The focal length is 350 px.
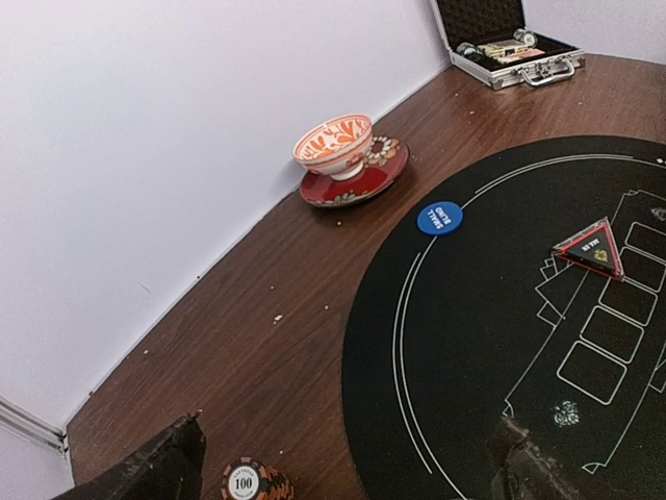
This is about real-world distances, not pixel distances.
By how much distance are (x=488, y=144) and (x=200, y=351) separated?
44.0 cm

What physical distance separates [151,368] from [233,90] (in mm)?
390

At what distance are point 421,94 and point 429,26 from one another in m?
0.191

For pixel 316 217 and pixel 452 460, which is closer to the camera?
pixel 452 460

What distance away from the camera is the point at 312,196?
1.513 ft

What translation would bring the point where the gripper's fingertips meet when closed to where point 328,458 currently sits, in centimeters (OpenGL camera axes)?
(-1.2, -9.6, -14.2)

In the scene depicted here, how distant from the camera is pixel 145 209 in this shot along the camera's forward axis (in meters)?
0.418

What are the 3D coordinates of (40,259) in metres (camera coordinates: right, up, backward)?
(-0.391, 0.001, -0.336)

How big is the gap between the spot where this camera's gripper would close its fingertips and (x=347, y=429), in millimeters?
169

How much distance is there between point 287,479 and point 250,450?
0.050 m

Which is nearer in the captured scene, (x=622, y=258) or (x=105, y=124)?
(x=622, y=258)

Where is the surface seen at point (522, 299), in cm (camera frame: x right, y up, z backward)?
(14.5, -3.1, -25.6)

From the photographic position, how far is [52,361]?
14.82 inches

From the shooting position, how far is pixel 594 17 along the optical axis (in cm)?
46.7

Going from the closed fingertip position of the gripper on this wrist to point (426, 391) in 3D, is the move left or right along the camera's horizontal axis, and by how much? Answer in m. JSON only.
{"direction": "right", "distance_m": 0.060}

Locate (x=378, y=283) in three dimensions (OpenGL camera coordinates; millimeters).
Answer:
(34, -22, -332)

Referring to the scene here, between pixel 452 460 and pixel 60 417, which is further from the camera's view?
pixel 60 417

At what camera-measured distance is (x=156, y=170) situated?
0.411 meters

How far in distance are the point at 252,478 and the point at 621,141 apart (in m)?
0.511

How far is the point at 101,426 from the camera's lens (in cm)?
34.8

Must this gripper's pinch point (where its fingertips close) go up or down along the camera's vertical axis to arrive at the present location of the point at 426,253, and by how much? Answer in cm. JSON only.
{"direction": "up", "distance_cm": 6.0}

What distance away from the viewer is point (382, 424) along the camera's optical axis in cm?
23.7

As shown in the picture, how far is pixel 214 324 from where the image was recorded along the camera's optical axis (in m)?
0.390

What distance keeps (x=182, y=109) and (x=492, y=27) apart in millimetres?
654

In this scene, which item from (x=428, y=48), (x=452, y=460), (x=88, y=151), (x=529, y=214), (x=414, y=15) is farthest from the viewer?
(x=428, y=48)

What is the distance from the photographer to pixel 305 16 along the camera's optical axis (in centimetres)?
45.6

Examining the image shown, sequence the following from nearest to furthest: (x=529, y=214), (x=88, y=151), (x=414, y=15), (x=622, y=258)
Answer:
(x=622, y=258) < (x=529, y=214) < (x=88, y=151) < (x=414, y=15)
